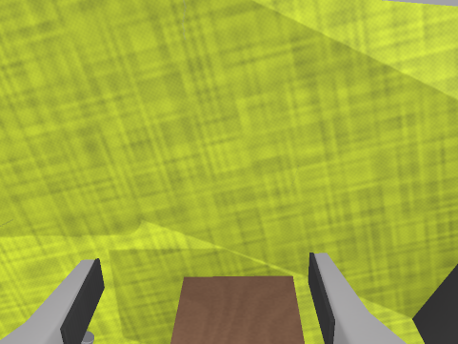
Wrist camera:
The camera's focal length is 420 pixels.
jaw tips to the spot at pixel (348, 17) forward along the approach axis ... 2 cm
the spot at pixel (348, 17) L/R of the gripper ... right
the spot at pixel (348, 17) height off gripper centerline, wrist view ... up: 7 cm
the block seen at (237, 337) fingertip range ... 2 cm
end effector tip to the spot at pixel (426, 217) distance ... 8 cm
